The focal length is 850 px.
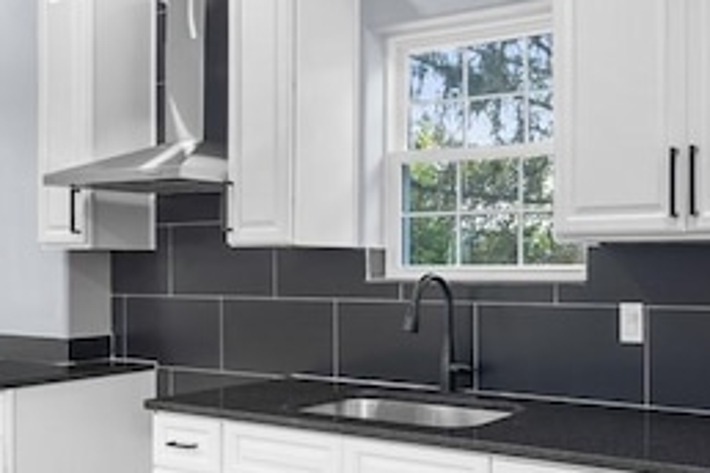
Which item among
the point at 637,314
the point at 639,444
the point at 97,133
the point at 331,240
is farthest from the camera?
the point at 97,133

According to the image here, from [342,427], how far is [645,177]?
1007mm

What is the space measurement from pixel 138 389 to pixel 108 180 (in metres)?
0.94

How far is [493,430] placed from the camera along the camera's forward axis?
6.84 ft

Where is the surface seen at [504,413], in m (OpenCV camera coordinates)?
(0.44, 0.52, 2.44)

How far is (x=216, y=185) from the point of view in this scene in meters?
3.22

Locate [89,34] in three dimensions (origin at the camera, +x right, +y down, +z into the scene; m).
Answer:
(-0.97, -0.76, 3.54)

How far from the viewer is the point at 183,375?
3.60 metres

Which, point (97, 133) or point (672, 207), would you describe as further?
point (97, 133)

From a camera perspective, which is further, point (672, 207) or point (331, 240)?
point (331, 240)

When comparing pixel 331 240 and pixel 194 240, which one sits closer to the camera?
pixel 331 240

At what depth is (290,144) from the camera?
291cm

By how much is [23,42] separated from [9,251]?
0.90 metres

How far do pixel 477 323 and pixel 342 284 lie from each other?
59 cm

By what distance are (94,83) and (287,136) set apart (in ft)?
3.32

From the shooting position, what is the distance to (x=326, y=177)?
9.68 feet

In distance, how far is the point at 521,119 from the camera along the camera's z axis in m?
2.76

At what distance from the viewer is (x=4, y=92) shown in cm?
402

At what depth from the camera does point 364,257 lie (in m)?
3.04

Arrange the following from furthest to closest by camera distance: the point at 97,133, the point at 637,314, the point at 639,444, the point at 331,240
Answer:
the point at 97,133 > the point at 331,240 > the point at 637,314 > the point at 639,444

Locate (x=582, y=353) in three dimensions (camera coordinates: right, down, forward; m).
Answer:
(0.68, 0.35, 2.45)

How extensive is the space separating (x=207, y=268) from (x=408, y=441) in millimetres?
1649

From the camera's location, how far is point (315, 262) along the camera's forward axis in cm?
317
